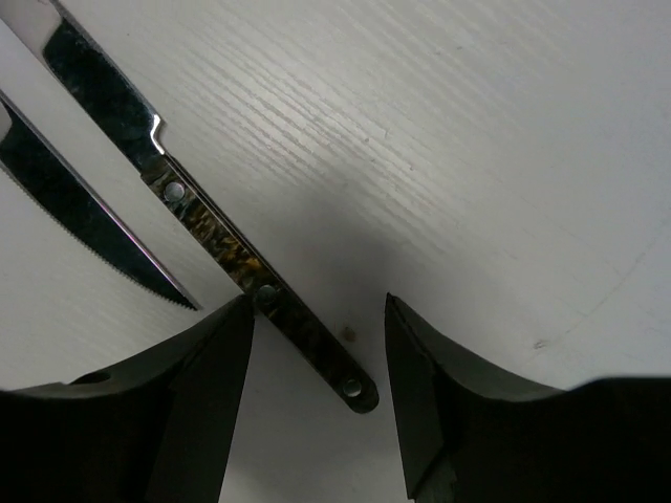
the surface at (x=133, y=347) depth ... 15.3 cm
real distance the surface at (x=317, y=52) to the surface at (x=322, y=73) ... 0.7 cm
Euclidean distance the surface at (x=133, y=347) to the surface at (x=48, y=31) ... 11.1 cm
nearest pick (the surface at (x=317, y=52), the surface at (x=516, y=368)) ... The surface at (x=317, y=52)
